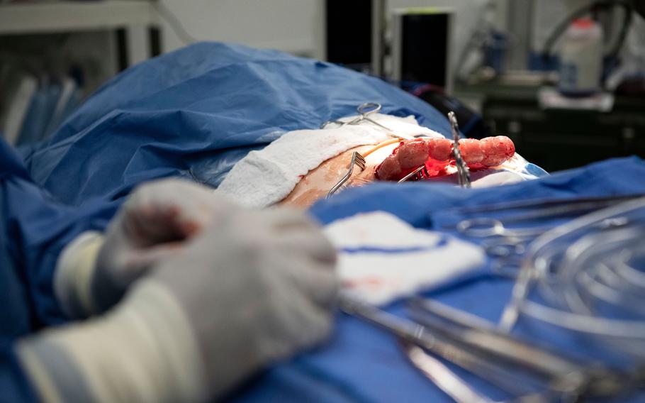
- What's the camera-distance offset of the white bottle located at column 581, row 58 beyond the surgical scissors located at column 362, row 117?
- About 0.90 meters
- Find the depth of the white surgical towel located at column 305, row 156.
- About 1.36 meters
- Under 0.63 meters from the camera, the gray surgical glove located at column 132, row 243?
- No
- The spot at pixel column 470, row 344 closer than 2.1 meters to the lens?
- Yes
